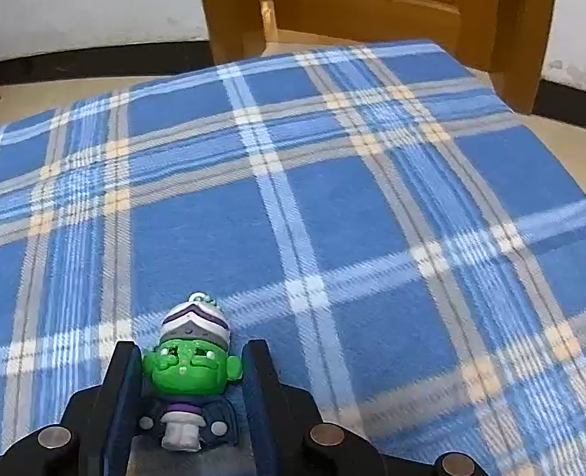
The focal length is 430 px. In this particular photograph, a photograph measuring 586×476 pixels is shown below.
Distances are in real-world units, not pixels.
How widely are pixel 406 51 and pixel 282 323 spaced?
0.205m

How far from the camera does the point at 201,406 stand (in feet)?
0.371

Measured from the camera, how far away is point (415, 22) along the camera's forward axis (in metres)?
1.250

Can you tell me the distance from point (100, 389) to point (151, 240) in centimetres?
8.2

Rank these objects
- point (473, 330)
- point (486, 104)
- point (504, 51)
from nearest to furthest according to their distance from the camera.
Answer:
point (473, 330) < point (486, 104) < point (504, 51)

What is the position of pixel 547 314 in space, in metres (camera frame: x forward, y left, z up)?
(0.135, -0.093, -0.026)

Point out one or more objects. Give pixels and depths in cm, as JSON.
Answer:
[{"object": "blue plaid tablecloth", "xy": [345, 219], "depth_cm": 16.5}]

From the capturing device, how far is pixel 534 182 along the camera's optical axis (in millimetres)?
177

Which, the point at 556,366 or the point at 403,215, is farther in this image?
the point at 403,215

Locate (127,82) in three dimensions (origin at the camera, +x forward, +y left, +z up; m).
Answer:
(1.321, 0.539, 0.533)

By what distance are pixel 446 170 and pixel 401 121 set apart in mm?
38

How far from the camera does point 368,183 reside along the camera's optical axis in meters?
0.177

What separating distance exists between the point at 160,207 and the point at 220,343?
0.241 ft

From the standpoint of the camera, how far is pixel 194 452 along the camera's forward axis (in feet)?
0.361

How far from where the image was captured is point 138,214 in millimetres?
170

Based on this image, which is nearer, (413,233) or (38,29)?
(413,233)

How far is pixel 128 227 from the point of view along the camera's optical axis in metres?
0.165

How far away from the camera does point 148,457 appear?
4.27 inches
